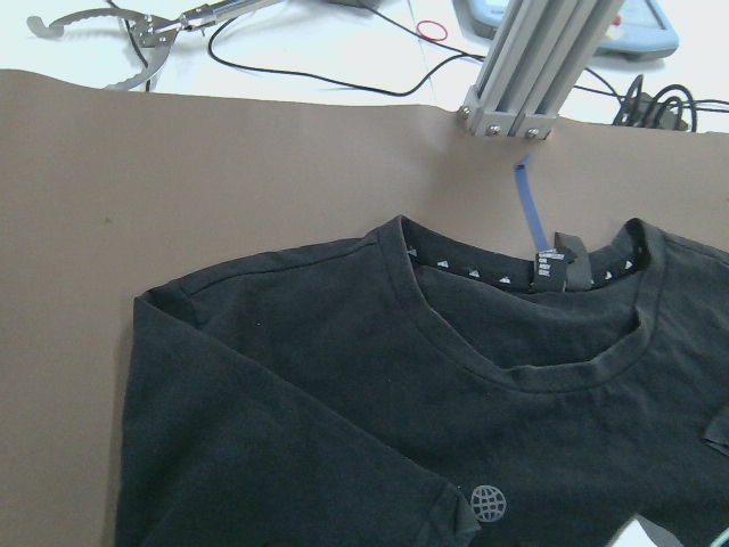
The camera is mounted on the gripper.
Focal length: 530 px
distance from camera to pixel column 705, row 360: 0.326 m
camera range to pixel column 11, row 87: 0.351 m
closest to lens, pixel column 272, row 269 or pixel column 277, row 405: Pixel column 277, row 405
